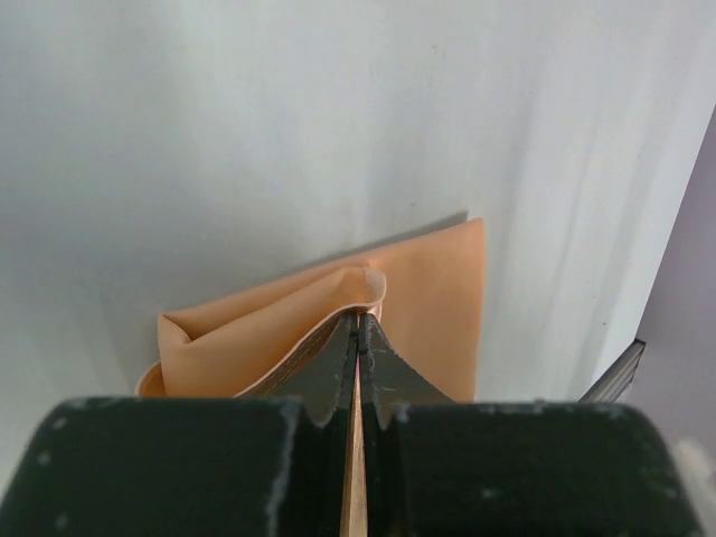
1. Give the depth of the spot at column 385, row 235 relative to the camera. Roughly is fine. Reply in plain English.
The range from the camera to the spot at column 385, row 235 is 17 cm.
2. Give an estimate of the distance between the spot at column 465, row 254 and the spot at column 360, row 364. Roughly is fine. Reply in plain English.
The estimated distance from the spot at column 360, row 364 to the spot at column 465, row 254 is 12 cm.
3. Checking: how far is the spot at column 465, row 254 from my camera right now? Roughly is fine. Reply in plain English.
Looking through the camera, the spot at column 465, row 254 is about 21 cm away.
